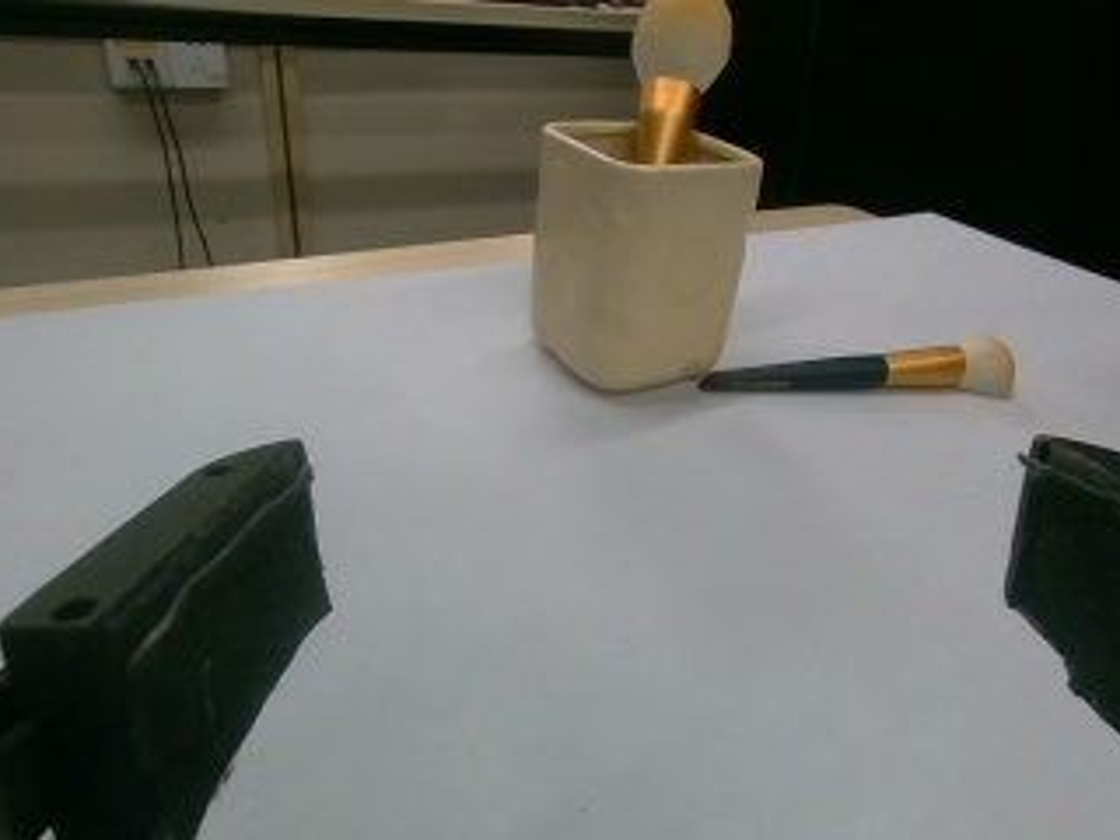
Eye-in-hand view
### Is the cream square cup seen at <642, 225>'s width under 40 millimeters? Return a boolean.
False

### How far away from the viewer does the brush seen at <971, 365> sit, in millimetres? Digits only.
396

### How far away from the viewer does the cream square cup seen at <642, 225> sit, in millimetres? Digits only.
312

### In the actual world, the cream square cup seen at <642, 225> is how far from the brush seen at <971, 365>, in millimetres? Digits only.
203

